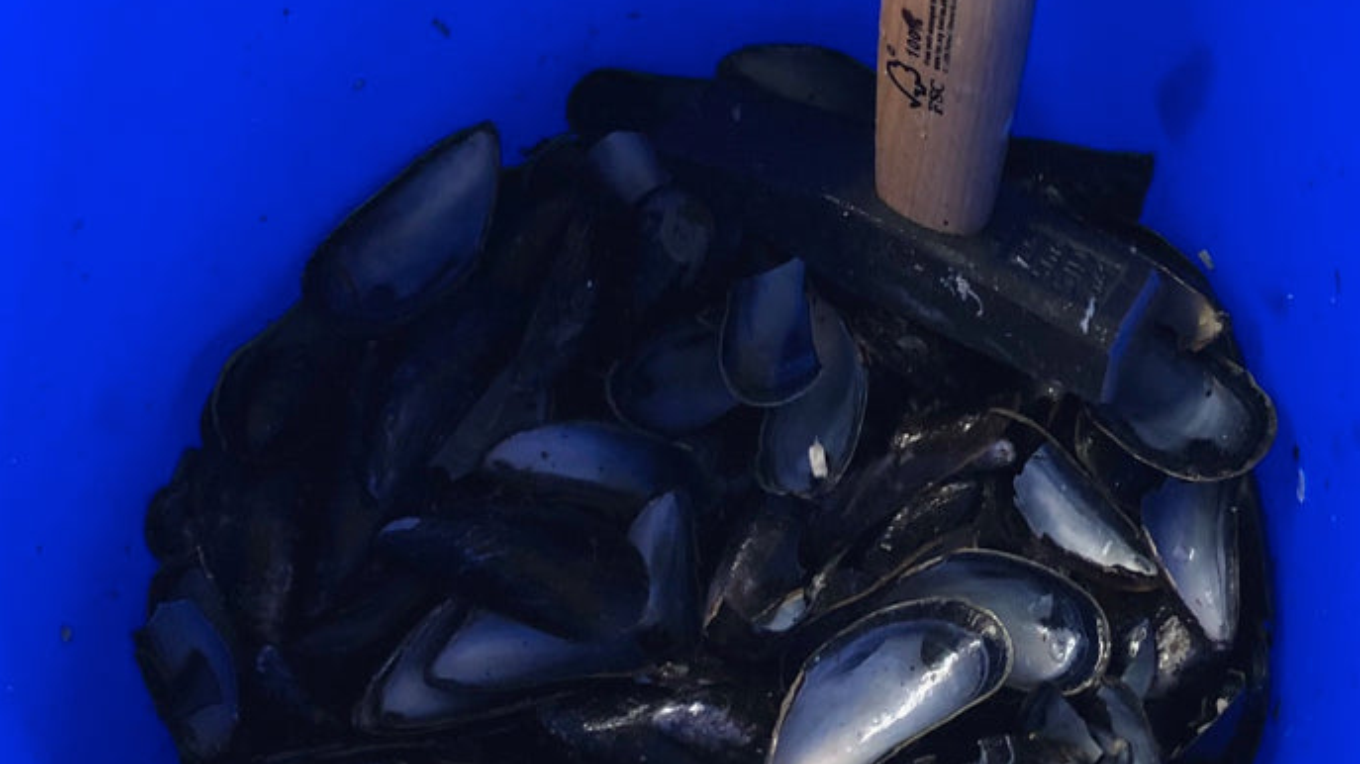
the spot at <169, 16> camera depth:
18.2 in.
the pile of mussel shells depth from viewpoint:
19.1 in.
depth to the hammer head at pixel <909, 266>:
19.4 in.
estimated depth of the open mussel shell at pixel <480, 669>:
19.2 in.
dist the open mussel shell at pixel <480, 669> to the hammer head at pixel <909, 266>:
4.7 in.
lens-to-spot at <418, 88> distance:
20.5 in.
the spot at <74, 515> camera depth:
19.1 in.
